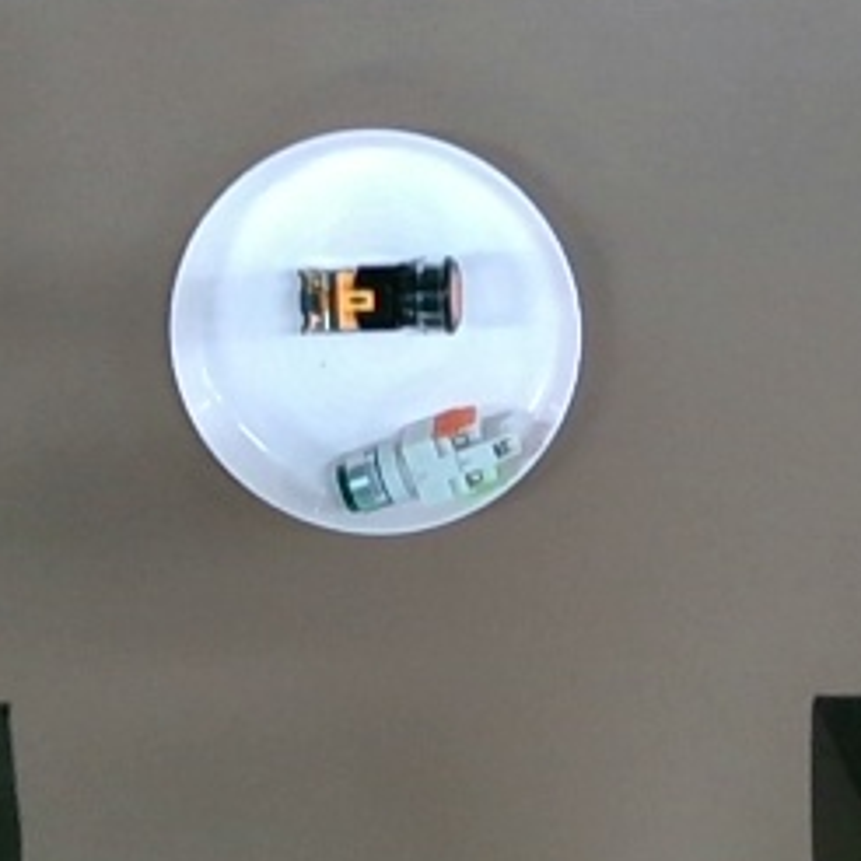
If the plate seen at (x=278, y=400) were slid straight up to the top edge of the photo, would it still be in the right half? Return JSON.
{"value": "no"}

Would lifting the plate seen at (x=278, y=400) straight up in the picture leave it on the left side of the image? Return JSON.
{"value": "yes"}

